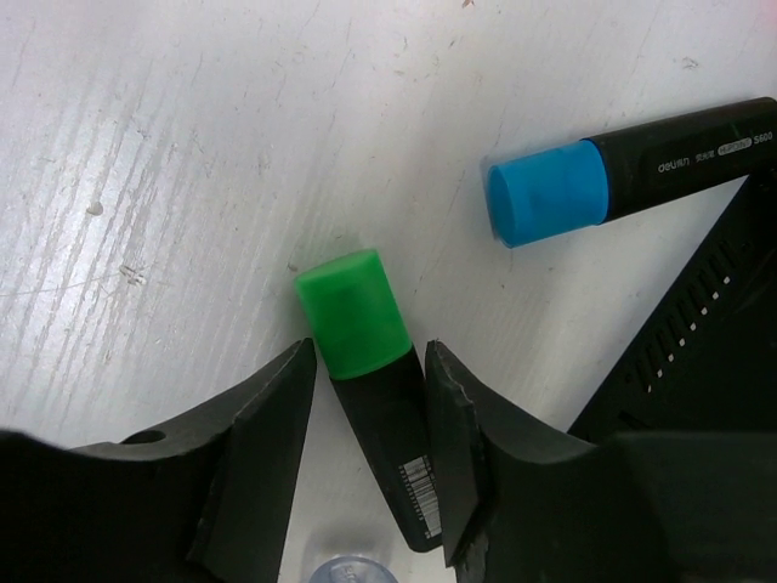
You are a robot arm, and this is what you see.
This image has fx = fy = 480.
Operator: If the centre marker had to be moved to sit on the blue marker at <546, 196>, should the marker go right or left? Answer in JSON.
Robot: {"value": "right"}
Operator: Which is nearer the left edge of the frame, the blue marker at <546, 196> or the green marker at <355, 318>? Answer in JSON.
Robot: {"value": "the green marker"}
